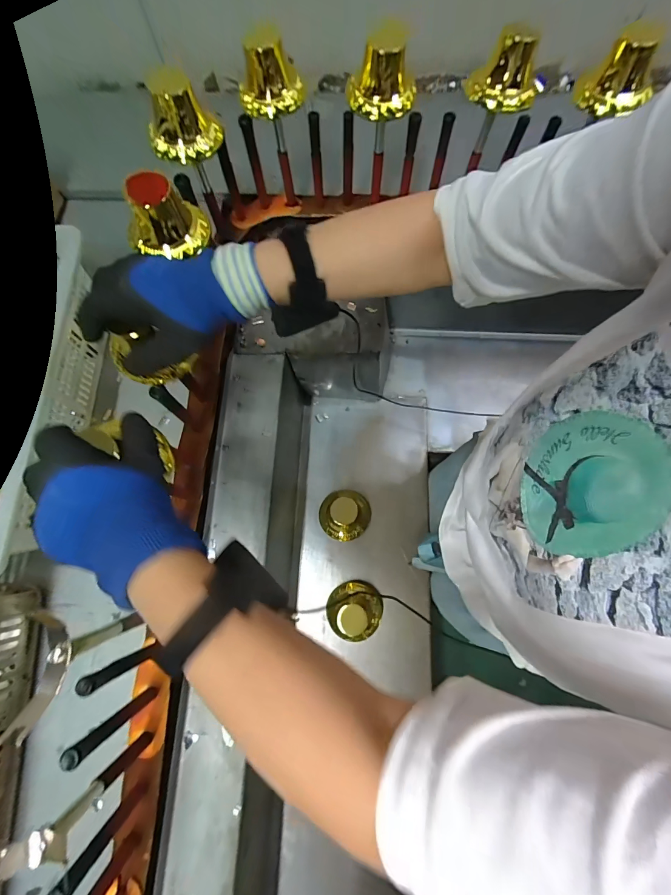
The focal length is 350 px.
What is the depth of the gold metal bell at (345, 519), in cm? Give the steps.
Edge pixels: (318, 514), (371, 514)
True size ≈ 10.4 cm
Size in pixels = 371 - 318 = 53 px
Depth = focal length · true size / size in pixels = 350 · 10.4 / 53 = 68.7 cm
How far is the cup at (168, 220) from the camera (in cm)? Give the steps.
Edge pixels: (163, 174), (163, 256)
True size ≈ 9.4 cm
Size in pixels = 256 - 174 = 82 px
Depth = focal length · true size / size in pixels = 350 · 9.4 / 82 = 40.1 cm
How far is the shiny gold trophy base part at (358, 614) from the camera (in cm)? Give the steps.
Edge pixels: (354, 579), (354, 642)
True size ≈ 11.2 cm
Size in pixels = 642 - 579 = 63 px
Depth = focal length · true size / size in pixels = 350 · 11.2 / 63 = 62.2 cm
